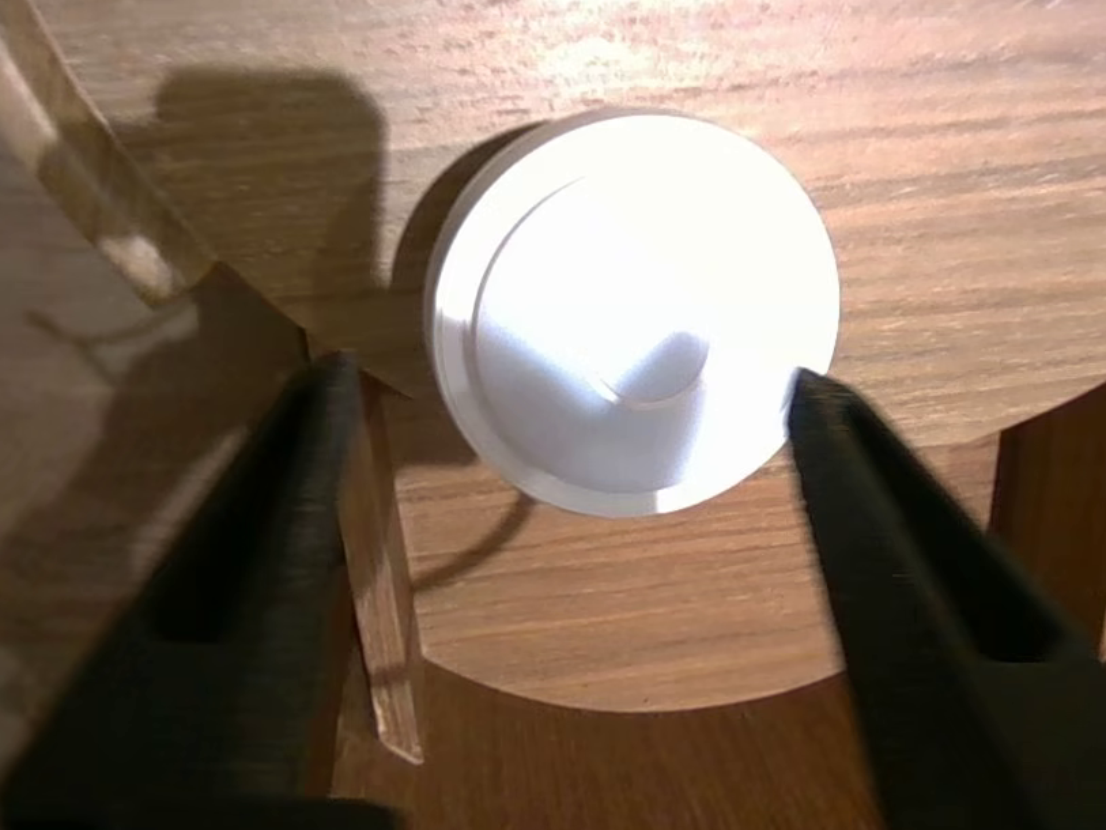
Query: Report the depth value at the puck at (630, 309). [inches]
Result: 6.0
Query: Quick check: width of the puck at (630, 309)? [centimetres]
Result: 7.5
